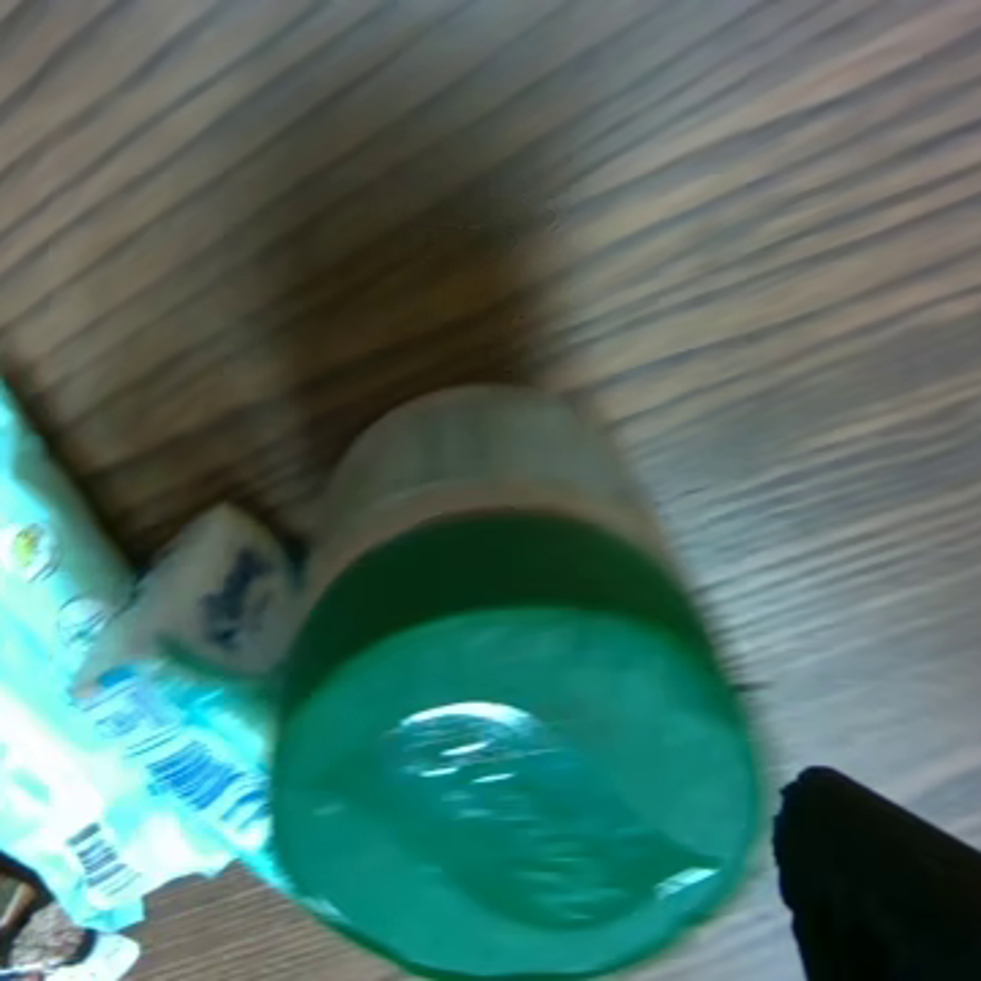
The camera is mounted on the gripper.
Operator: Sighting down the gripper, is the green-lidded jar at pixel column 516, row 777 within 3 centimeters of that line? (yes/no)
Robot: Yes.
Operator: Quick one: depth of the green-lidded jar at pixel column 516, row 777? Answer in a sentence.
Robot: The picture puts the green-lidded jar at pixel column 516, row 777 at a depth of 11.0 centimeters.
